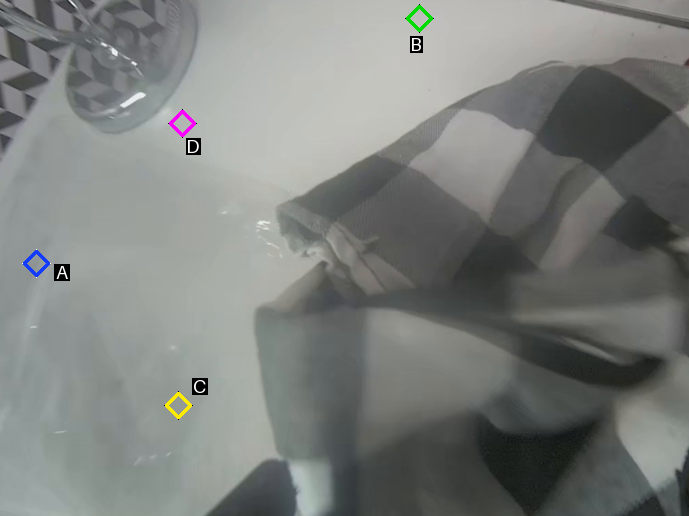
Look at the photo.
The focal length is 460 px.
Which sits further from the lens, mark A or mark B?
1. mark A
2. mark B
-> 1
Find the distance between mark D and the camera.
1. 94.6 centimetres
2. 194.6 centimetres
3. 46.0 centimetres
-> 3
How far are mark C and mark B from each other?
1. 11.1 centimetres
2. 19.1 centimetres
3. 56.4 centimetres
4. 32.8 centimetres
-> 4
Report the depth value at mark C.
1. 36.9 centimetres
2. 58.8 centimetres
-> 1
